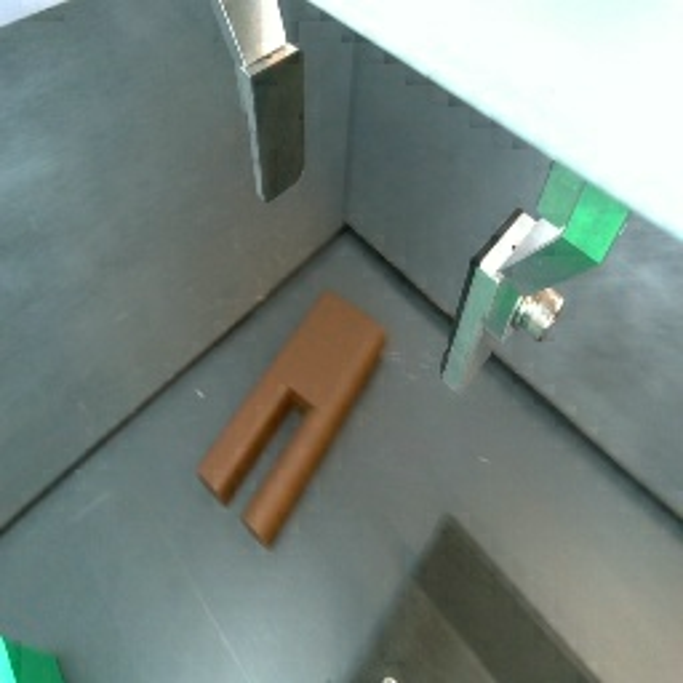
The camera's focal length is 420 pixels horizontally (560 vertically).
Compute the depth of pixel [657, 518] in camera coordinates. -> Pixel [657, 518] sits about 28.4 centimeters away.
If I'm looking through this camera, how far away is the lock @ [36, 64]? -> I can't see the lock here.
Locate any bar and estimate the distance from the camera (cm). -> [329, 350], 32.4 centimeters
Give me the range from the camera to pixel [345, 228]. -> Depth: 41.8 centimeters.
